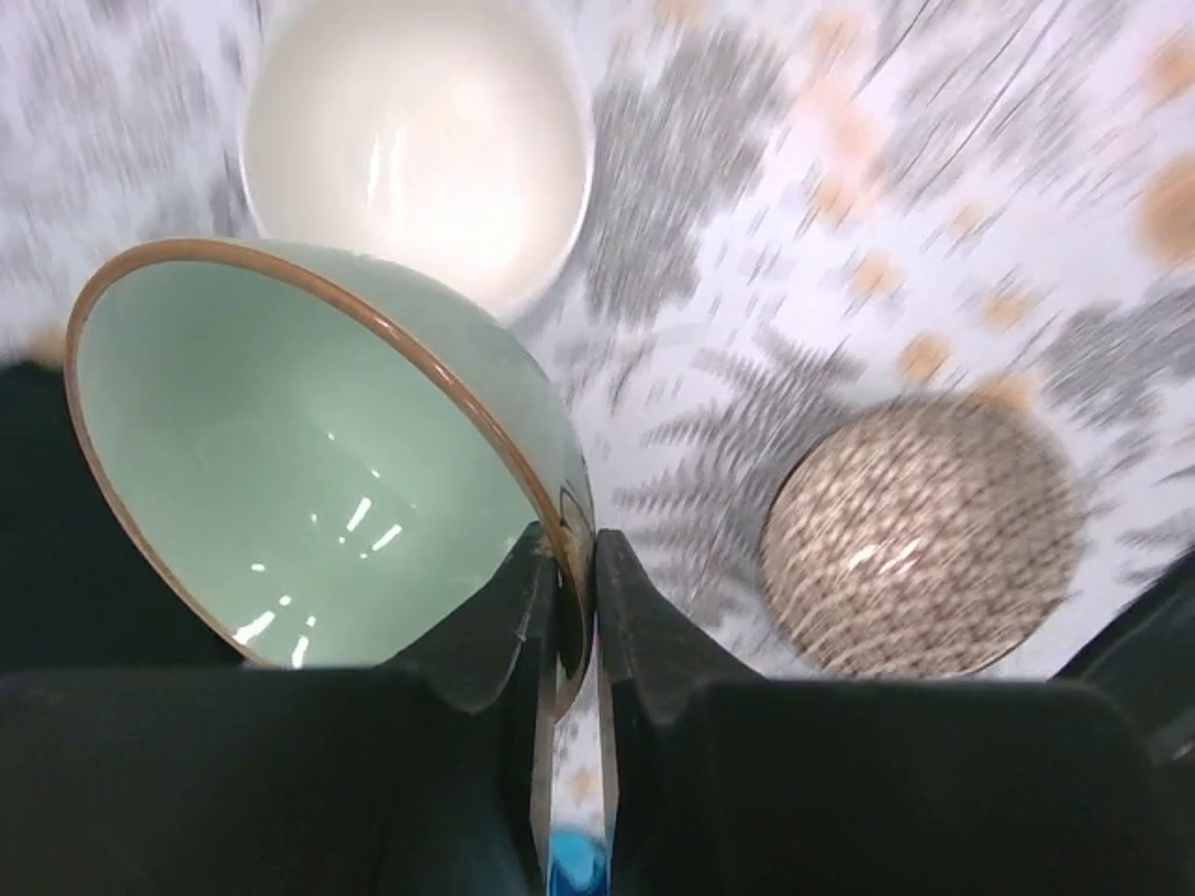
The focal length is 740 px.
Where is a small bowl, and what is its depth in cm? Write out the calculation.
Location: (417, 131)
Edge pixels: (257, 71), (588, 189)
Size in pixels = sqrt((588 - 257)**2 + (189 - 71)**2) = 351 px
Actual size ~ 14.4 cm
Depth = focal length * actual size / size in pixels = 740 * 14.4 / 351 = 30.4 cm
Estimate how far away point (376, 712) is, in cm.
3.7
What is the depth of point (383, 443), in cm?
18.0
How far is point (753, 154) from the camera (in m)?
0.302
